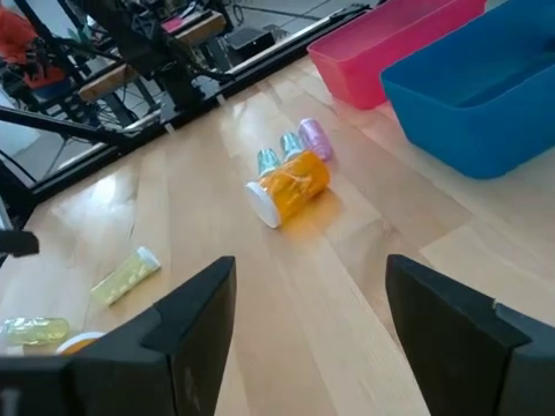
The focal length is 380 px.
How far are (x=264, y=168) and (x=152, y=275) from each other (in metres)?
0.154

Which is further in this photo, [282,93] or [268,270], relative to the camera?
[282,93]

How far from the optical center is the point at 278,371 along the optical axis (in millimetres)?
230

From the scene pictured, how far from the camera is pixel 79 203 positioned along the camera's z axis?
23.96 inches

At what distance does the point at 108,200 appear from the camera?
56.7 centimetres

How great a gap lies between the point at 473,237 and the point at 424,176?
80mm

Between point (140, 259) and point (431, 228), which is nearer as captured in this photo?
point (431, 228)

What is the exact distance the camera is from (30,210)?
0.695 metres

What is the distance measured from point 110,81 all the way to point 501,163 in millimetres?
2116

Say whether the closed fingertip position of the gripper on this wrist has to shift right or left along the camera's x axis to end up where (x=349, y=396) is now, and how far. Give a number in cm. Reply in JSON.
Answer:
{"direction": "right", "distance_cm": 2.7}

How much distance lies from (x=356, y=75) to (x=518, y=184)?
0.701ft

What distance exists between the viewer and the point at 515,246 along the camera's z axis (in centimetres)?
22.6

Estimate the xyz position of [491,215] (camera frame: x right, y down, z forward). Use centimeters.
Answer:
(14.5, 0.5, 25.0)

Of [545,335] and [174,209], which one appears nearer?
[545,335]

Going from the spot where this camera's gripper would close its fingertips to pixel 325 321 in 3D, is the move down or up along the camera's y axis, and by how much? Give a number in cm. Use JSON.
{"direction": "down", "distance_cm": 5.6}

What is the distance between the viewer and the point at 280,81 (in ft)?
2.118

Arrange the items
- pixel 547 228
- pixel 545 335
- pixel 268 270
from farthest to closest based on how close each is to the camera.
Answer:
pixel 268 270
pixel 547 228
pixel 545 335

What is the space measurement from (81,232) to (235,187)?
0.801 ft

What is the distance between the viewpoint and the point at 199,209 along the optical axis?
1.398 feet

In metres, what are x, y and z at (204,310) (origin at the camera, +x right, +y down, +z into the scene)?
(-0.014, 0.019, 0.071)

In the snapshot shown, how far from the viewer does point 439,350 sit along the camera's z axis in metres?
0.078

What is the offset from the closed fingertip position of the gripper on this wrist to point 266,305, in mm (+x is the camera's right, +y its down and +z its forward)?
(-20, 53, 167)

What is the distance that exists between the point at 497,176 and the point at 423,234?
7.3 cm

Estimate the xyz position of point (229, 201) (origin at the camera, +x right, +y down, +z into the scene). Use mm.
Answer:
(-52, -7, 411)

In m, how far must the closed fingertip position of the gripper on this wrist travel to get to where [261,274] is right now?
0.198

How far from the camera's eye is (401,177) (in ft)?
1.050

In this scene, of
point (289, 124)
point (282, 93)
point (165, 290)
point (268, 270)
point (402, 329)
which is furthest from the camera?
point (282, 93)
